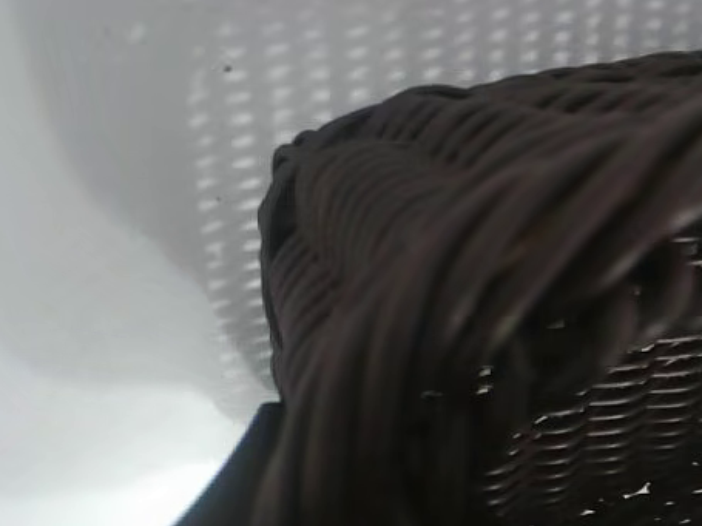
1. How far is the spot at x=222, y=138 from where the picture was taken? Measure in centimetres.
Approx. 19.1 cm
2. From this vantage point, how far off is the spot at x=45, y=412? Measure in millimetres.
Approx. 205 mm
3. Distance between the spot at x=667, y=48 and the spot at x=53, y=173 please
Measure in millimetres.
Approx. 169 mm
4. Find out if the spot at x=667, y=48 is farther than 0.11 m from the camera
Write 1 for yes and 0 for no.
1
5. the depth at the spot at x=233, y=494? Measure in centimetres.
Approx. 8.8 cm
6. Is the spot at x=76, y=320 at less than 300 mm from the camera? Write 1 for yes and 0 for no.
1
